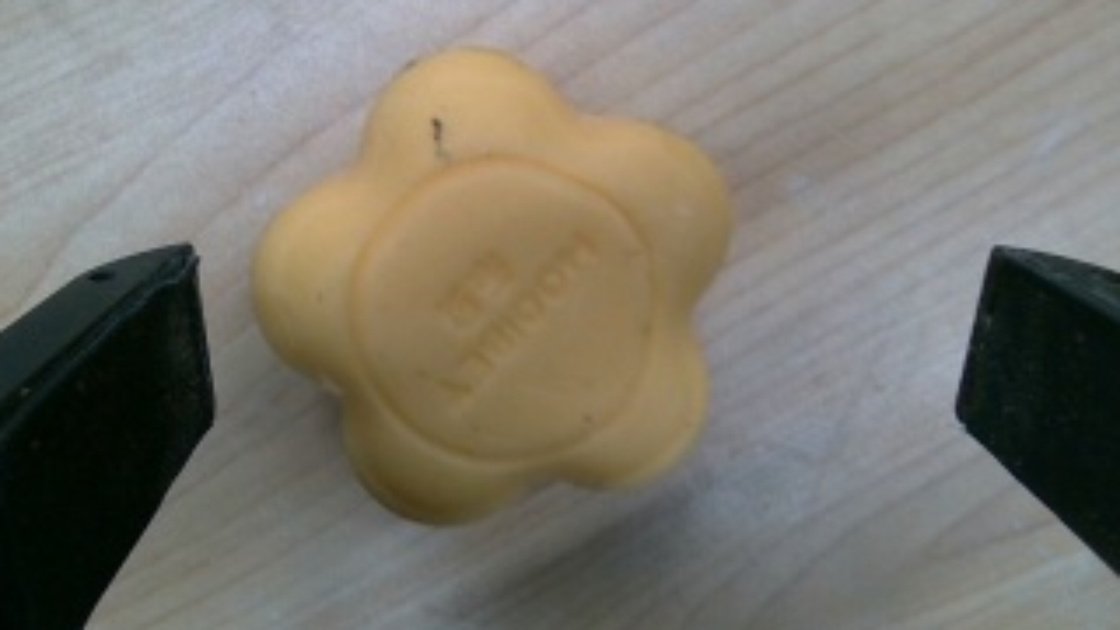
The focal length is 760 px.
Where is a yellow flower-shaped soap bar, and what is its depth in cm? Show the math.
Pixel: (481, 274)
Edges: (360, 478), (655, 127)
Apparent size = √((655 − 360)² + (478 − 127)²) = 459 px
Physical size ≈ 5.9 cm
Depth = focal length × physical size ÷ apparent size = 760 × 5.9 ÷ 459 = 9.8 cm
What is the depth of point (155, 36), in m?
0.12
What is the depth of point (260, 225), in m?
0.12
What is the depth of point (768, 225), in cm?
12.8
